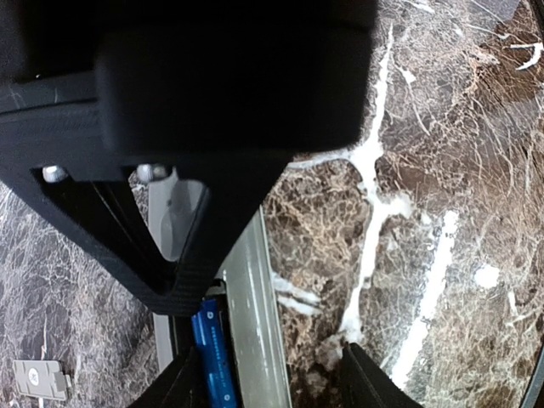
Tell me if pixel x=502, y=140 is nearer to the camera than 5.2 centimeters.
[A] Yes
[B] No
B
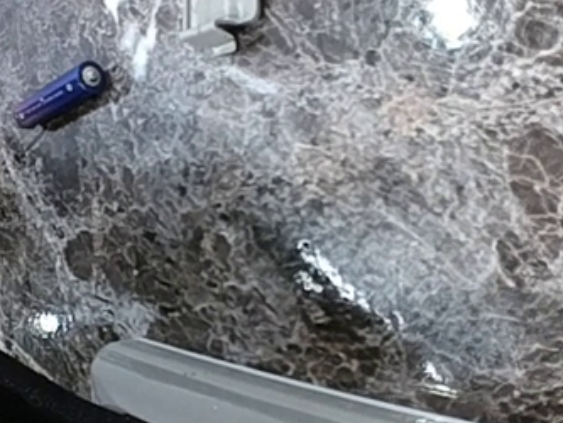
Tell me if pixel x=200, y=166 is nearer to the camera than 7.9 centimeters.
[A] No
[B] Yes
A
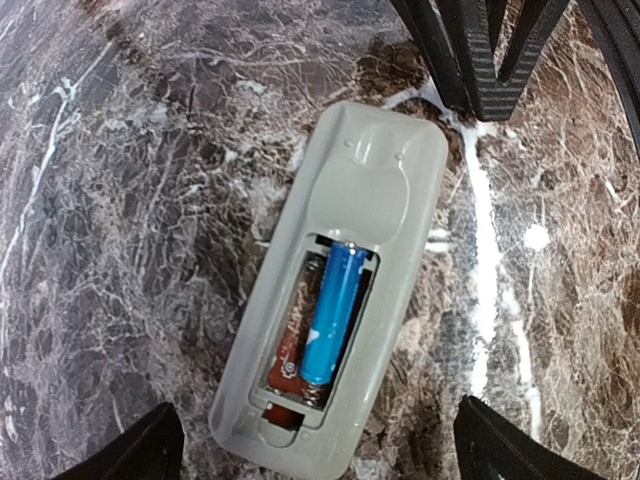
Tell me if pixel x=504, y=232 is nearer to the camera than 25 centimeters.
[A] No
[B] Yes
B
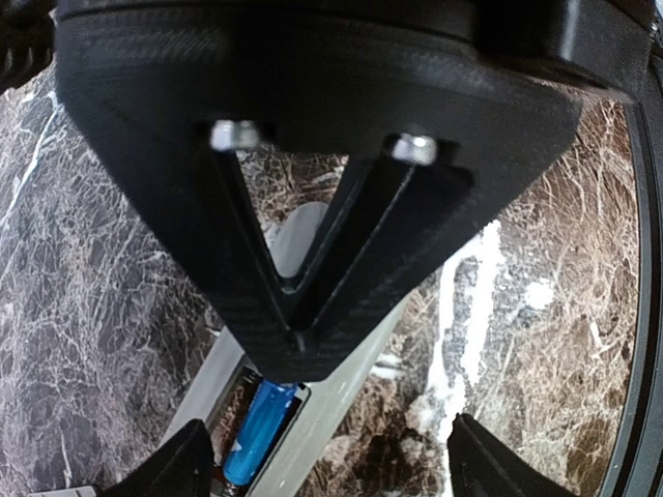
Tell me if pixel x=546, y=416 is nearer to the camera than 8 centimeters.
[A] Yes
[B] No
B
